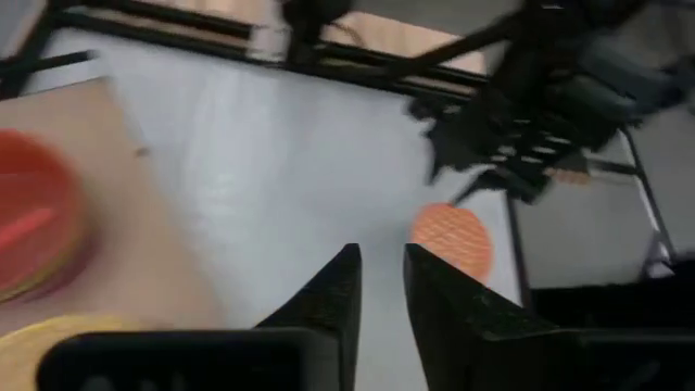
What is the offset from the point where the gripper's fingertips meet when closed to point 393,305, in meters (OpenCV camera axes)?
(0.048, 0.126, 0.364)

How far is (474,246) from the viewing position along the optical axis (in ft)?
1.639

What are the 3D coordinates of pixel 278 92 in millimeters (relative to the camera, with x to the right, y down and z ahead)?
(-117, -172, 573)

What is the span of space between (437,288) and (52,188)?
0.315 metres

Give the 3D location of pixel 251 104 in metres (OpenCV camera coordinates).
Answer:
(-0.156, -0.147, 0.551)

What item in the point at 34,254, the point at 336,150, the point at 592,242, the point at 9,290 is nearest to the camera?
the point at 9,290

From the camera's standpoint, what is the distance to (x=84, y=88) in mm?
331

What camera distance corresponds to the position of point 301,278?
1.505ft

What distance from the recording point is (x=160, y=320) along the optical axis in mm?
272

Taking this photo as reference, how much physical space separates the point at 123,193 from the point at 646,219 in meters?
2.196

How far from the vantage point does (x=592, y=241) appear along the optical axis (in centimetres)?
157.9

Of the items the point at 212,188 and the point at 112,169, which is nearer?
the point at 112,169

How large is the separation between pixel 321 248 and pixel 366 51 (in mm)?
375

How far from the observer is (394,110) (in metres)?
0.621

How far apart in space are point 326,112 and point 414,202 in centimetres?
20.6

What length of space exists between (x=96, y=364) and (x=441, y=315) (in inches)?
2.27

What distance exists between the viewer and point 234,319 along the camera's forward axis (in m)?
0.420

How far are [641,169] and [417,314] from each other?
235.9 centimetres

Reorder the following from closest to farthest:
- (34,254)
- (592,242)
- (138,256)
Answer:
1. (34,254)
2. (138,256)
3. (592,242)

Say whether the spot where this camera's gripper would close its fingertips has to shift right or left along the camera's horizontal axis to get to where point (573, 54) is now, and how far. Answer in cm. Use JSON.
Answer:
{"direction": "right", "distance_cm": 17.6}

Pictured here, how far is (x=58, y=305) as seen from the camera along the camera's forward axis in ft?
0.851

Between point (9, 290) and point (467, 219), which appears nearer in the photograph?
point (9, 290)

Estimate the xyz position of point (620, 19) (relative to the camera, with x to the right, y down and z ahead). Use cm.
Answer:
(22.5, -14.9, 28.9)

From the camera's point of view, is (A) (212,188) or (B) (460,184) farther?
(B) (460,184)

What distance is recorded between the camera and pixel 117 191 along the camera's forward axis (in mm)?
300

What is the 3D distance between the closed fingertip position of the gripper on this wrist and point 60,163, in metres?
0.265

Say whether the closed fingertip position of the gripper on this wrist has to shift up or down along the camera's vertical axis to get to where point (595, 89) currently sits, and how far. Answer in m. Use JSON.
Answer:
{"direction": "up", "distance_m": 0.111}
